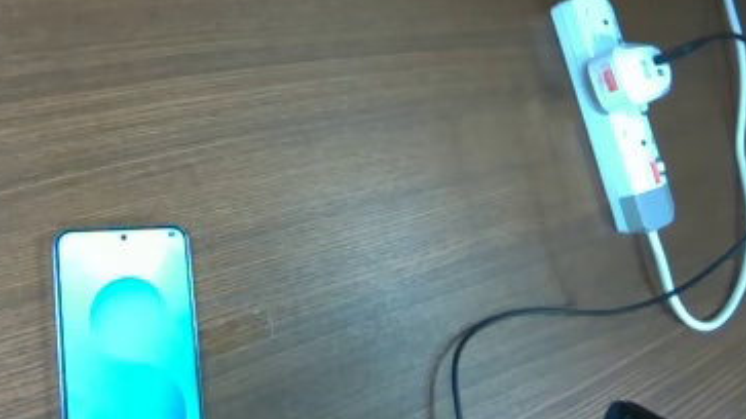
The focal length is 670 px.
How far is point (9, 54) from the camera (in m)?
0.342
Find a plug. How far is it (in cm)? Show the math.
Pixel: (631, 81)
Endpoints: (590, 79), (670, 79)
Apparent span = 670 - 590 = 80 px
Physical span ≈ 6.2 cm
Depth = focal length * physical span / apparent span = 670 * 6.2 / 80 = 51.9 cm
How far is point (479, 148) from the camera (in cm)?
49.1
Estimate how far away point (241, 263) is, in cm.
38.0
